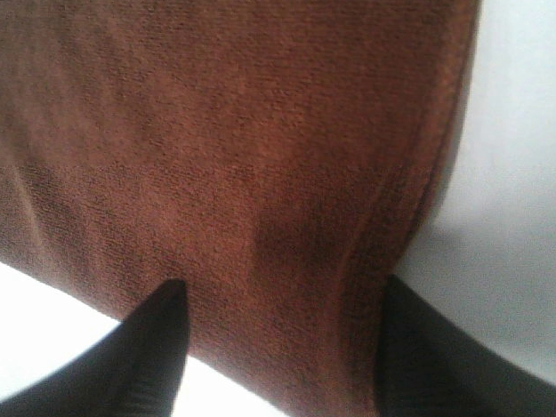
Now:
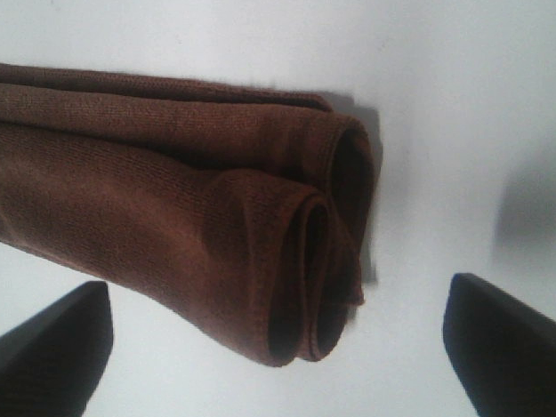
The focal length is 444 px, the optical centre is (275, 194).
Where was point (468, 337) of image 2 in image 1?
on the gripper
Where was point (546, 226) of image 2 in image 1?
out of view
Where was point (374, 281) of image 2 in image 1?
hidden
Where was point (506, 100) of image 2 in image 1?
out of view
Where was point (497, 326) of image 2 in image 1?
on the gripper
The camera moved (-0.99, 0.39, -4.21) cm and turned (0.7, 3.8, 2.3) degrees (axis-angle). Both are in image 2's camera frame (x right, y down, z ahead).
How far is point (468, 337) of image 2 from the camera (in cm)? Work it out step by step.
Same point in image 1: it moves with the camera, so can't triangulate
Estimated depth ≈ 10.8 cm
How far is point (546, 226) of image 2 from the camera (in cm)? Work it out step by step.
Same point in image 1: out of view, so can't triangulate
Estimated depth ≈ 14.3 cm
